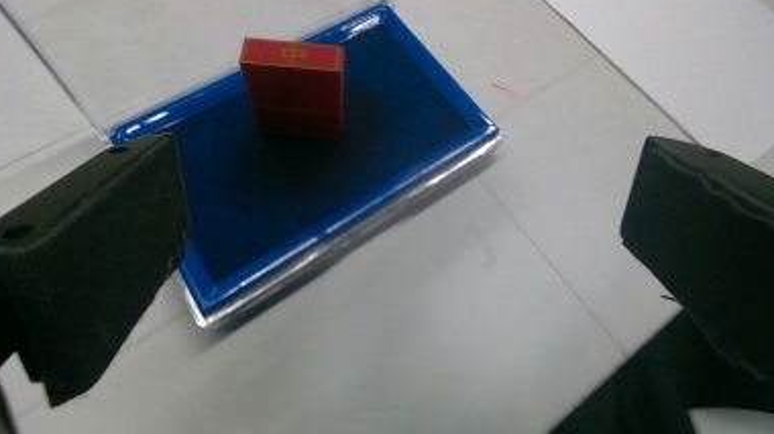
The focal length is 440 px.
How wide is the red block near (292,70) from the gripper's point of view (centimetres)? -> About 3.1cm.
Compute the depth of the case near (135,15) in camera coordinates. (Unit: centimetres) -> About 21.3cm.
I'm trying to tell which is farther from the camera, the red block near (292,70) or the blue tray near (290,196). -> The blue tray.
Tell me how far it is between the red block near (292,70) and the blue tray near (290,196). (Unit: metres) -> About 0.049m.
